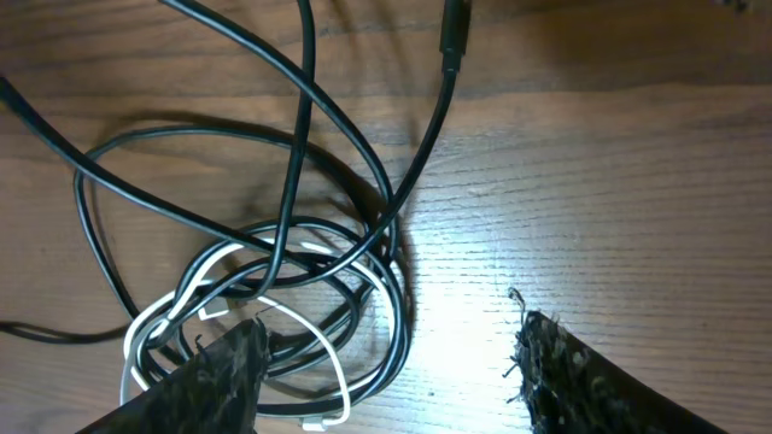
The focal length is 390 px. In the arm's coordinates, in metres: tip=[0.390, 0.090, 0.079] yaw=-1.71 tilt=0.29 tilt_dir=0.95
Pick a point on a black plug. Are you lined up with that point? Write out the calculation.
Black plug: pixel (451, 53)
Spot straight below the gripper: (433, 237)
Error right in the image ≈ 0.004 m
Error up in the image ≈ 0.076 m
Image right, in the arm's axes = (cos(yaw), sin(yaw)) = (cos(-1.71), sin(-1.71)) = (-0.139, -0.990)
Image up, in the arm's axes = (-sin(yaw), cos(yaw)) = (0.990, -0.139)
Move = error right × image right + error up × image up = 0.004 × (-0.139, -0.990) + 0.076 × (0.990, -0.139) = (0.075, -0.015) m
Target = tip + move = (0.390, 0.090) + (0.075, -0.015) = (0.465, 0.075) m
Length of the move = √(0.075² + (-0.015)²) = 0.076 m
Lined up (within 0.02 m)? 0.076 ≥ 0.02, so no
